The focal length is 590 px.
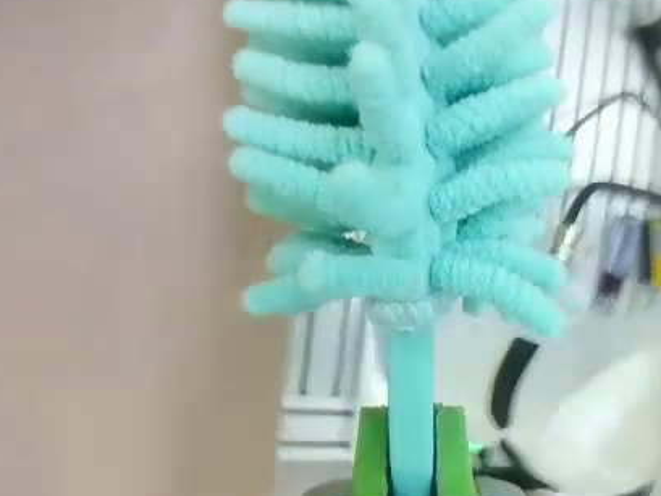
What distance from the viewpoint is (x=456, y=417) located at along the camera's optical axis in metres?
0.138

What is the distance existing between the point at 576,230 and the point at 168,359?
1.341 ft

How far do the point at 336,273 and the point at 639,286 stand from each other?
573 millimetres

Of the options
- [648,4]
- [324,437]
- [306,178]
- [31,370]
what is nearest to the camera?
[306,178]

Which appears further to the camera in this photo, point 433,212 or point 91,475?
point 91,475

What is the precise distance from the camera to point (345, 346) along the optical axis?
505 mm

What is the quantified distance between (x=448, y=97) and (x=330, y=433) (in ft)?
1.449

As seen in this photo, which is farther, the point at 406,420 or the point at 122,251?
the point at 122,251

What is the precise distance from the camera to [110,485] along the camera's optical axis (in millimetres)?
315

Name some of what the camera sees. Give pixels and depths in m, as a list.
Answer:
- teal fluffy duster (396,141): 0.105 m

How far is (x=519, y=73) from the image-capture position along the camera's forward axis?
0.363 ft

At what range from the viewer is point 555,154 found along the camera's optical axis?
0.371ft

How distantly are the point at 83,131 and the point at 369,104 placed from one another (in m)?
0.247

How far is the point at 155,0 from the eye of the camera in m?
0.303

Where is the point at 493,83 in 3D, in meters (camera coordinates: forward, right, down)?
(0.112, 0.032, -0.034)

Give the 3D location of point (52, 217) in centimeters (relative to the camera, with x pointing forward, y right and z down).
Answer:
(29.8, -15.3, -1.9)

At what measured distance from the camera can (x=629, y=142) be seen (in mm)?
570

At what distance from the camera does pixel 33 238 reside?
0.296 metres
